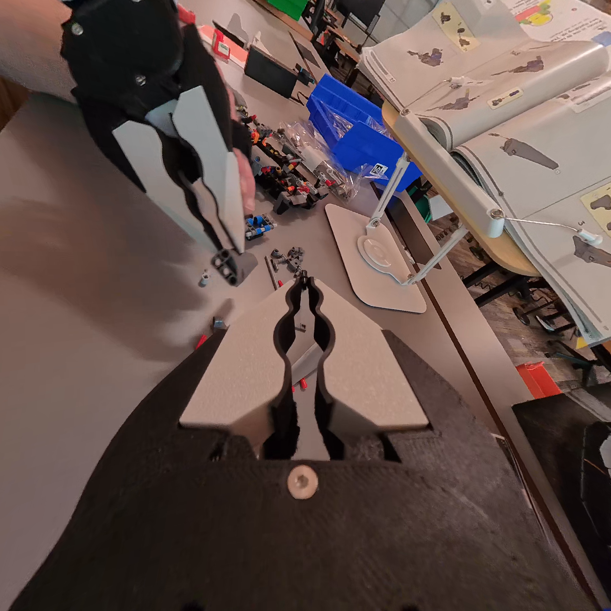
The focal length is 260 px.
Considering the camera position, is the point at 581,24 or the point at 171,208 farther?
the point at 581,24

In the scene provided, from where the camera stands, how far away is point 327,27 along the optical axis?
3.525 meters

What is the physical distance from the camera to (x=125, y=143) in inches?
6.46

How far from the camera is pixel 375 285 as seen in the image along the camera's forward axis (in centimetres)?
40.7

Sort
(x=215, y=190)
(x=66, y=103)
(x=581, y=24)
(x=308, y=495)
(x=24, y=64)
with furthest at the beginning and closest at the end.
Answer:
(x=581, y=24)
(x=66, y=103)
(x=24, y=64)
(x=215, y=190)
(x=308, y=495)

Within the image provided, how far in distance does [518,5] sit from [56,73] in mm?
614

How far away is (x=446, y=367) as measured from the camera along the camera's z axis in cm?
38.9

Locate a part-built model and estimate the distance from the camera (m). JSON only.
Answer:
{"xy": [284, 172], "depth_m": 0.415}

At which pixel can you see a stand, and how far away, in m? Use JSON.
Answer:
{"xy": [373, 261], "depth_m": 0.434}

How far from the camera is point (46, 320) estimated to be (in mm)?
180

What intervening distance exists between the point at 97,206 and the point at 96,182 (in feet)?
0.114

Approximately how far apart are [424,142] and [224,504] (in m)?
0.397

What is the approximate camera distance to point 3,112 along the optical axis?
1.780 ft

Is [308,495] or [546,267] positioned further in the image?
[546,267]

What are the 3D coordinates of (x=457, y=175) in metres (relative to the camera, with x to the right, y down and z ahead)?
(0.172, -0.147, 0.290)

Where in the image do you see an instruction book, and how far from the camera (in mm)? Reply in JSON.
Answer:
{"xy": [495, 115], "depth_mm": 299}

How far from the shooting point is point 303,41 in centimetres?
134.5

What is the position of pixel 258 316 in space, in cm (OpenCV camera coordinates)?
(-1.8, 0.4, 10.1)

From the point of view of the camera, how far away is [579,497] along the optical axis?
0.334 m

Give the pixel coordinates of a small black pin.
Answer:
(303, 273)

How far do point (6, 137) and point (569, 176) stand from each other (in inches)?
21.69
